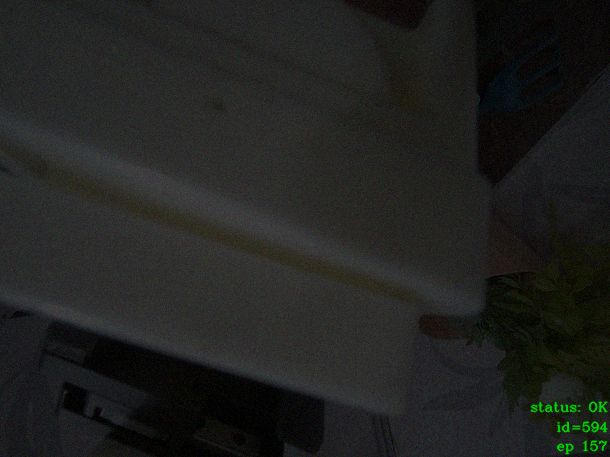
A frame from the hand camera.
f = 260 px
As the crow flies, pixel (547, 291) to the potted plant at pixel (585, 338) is 2 inches.
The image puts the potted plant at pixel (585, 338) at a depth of 10 inches.
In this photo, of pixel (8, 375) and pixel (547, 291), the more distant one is pixel (8, 375).
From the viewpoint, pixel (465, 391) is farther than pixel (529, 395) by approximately 10 inches.
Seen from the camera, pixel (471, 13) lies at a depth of 3 inches.
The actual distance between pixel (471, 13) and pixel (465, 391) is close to 25 inches.
